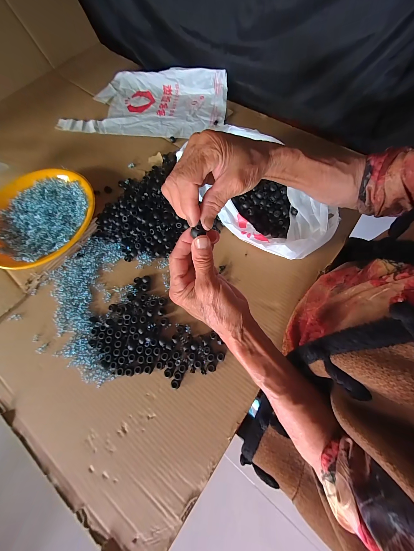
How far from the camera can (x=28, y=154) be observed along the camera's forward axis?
609 millimetres

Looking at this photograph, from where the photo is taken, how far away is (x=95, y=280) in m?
0.46

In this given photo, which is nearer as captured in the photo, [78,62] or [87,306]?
[87,306]

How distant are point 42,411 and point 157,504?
0.23 m

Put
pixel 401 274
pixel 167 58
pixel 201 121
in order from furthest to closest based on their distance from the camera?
1. pixel 167 58
2. pixel 201 121
3. pixel 401 274

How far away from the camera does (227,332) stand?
23.4cm

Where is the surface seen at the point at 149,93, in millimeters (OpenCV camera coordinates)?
(-168, -550, 621)

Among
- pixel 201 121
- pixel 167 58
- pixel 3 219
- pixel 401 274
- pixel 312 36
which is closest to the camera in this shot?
pixel 401 274

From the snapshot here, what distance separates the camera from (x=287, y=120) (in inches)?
21.16

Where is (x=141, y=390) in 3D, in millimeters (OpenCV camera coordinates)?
(-105, 188, 392)

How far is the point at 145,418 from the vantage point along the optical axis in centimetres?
37.9

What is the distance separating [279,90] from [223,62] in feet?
0.56

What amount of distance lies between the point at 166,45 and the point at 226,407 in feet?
3.06

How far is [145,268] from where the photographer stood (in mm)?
460

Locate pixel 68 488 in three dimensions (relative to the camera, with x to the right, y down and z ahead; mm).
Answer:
(-197, 307, 362)

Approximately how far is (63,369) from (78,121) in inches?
25.23

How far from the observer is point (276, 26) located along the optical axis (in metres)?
0.41

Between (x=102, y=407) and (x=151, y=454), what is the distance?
0.11 meters

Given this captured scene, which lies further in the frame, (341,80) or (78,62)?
(78,62)

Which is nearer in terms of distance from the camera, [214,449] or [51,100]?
[214,449]

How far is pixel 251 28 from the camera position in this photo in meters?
0.44

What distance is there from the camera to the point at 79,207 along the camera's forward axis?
1.601ft

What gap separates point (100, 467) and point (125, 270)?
315mm
